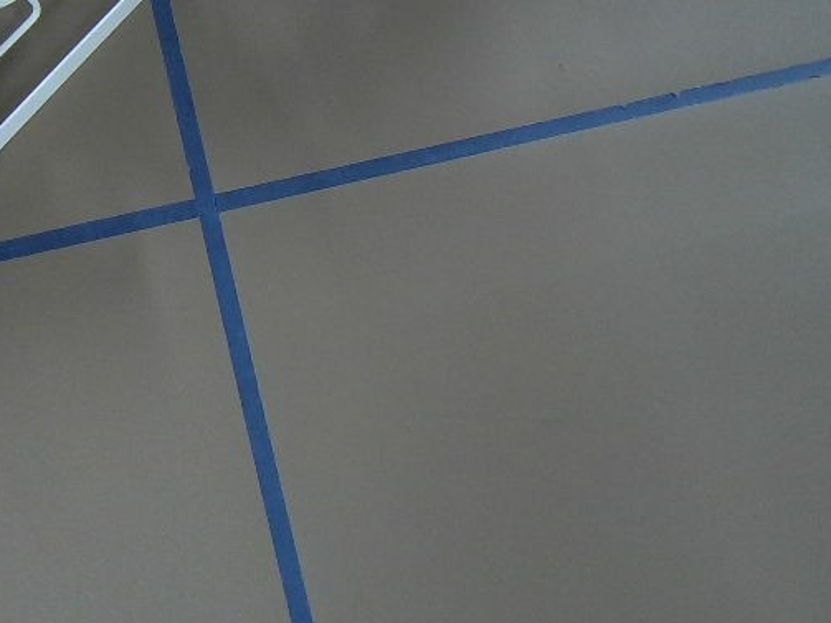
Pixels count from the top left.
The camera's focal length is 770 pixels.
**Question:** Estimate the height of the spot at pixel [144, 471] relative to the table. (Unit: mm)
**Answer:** 0 mm

